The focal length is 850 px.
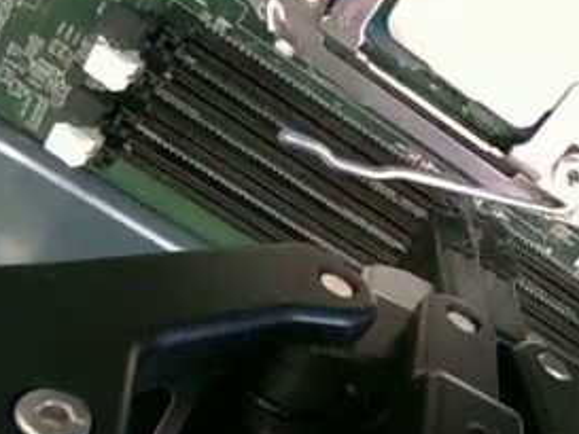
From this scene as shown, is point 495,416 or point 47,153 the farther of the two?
point 47,153

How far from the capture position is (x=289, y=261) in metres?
0.114

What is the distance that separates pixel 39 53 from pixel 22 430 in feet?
0.465

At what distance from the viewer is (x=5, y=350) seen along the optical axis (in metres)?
0.079

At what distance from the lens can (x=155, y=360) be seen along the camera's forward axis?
0.089m

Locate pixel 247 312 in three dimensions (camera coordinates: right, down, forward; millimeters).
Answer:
(-5, 11, 100)

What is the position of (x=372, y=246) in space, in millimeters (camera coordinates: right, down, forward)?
(20, 7, 204)

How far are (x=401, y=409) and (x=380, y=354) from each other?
0.016 m

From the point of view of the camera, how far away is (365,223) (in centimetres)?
20.2

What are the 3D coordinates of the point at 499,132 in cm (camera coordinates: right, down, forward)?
(4.6, -1.8, 18.4)

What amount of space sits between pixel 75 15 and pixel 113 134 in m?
0.027

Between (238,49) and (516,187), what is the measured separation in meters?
0.069

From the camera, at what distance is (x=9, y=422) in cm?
7.1

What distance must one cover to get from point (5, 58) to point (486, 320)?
0.429 ft

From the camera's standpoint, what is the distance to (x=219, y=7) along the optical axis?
18.7 cm

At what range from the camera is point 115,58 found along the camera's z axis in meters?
0.176

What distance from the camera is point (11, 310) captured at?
8.4 centimetres

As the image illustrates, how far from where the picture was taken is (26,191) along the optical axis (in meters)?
0.202
